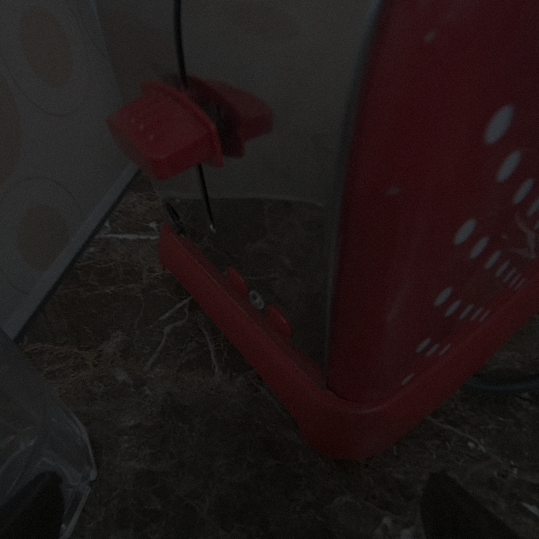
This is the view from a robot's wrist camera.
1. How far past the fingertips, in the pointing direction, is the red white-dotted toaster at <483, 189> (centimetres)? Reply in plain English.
Roughly 1.5 cm ahead of the tips.
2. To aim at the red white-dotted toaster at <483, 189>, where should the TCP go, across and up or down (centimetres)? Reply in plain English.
Slide 5.1 cm right and 7.1 cm up.
